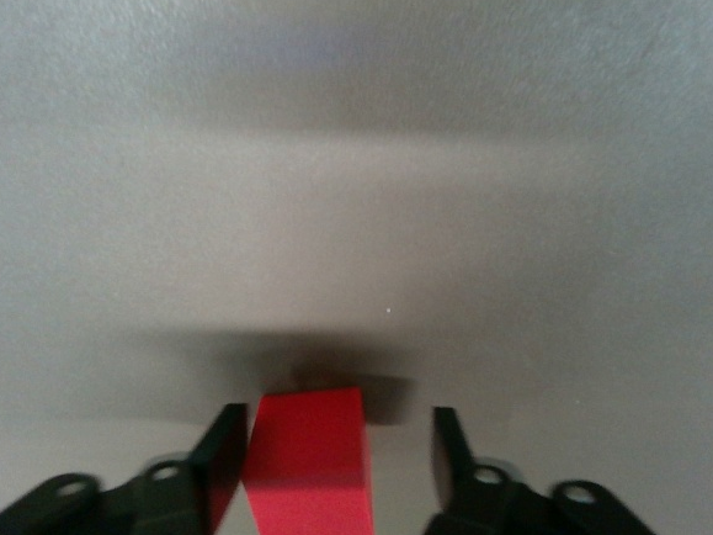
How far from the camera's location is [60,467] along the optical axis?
0.580 ft

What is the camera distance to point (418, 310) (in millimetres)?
146

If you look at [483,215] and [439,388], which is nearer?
[483,215]

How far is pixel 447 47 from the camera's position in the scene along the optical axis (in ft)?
0.374

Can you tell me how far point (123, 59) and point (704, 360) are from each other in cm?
19.3

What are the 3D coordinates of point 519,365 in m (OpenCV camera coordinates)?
(0.053, 0.032, 0.155)

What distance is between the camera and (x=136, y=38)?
0.374 feet

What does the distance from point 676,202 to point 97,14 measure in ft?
0.513

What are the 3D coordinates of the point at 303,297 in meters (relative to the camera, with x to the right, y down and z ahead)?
(-0.016, 0.009, 0.145)

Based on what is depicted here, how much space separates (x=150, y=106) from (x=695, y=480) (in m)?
0.225

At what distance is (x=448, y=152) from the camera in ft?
0.410

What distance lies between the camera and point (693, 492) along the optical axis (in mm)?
180

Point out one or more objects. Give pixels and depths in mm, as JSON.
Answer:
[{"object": "red cube", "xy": [310, 485], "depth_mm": 127}]

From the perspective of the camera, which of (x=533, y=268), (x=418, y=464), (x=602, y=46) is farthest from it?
(x=418, y=464)

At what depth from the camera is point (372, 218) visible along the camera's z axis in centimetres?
13.3

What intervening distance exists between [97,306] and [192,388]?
0.131 feet

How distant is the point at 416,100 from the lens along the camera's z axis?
0.119 m
